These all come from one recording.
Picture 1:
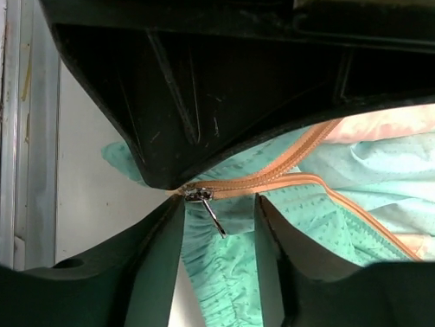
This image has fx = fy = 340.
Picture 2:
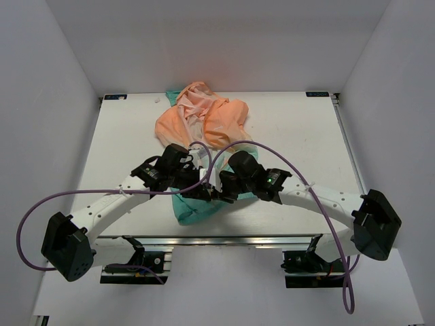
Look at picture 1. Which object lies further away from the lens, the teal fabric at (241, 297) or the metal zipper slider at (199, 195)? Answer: the teal fabric
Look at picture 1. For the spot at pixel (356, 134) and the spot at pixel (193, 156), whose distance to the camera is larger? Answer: the spot at pixel (356, 134)
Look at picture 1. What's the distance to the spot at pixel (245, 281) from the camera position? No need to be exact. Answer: about 21 cm
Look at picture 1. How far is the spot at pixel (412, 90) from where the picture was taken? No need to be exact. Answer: about 6 cm
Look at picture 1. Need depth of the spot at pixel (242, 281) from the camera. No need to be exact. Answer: about 21 cm
